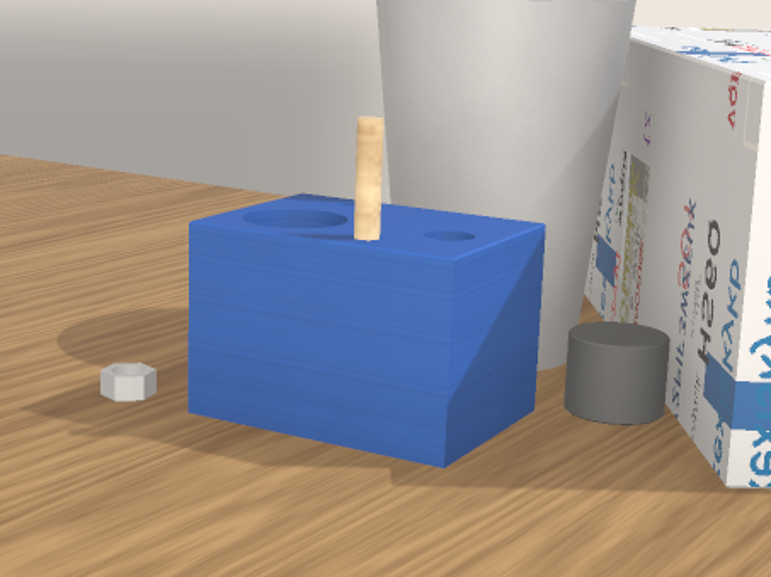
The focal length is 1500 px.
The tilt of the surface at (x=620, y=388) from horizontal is 90 deg.
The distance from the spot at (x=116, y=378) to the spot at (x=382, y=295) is 82 mm.
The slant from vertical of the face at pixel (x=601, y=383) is 0 deg.
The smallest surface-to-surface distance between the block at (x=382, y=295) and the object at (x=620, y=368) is 8 mm.
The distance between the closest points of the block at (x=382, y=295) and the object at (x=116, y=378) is 15 mm.
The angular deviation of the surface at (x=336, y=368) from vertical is 0 deg.
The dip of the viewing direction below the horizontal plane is 13 deg.
